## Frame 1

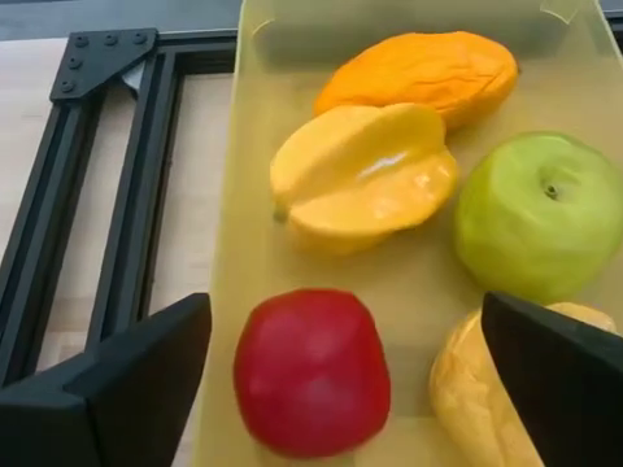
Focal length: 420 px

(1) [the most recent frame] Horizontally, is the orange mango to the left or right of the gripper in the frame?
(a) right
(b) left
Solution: (a) right
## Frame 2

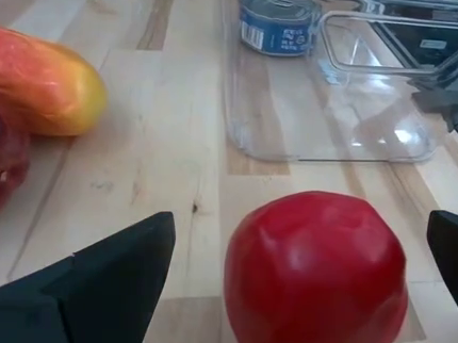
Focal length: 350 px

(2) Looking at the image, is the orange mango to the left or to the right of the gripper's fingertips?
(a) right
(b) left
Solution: (b) left
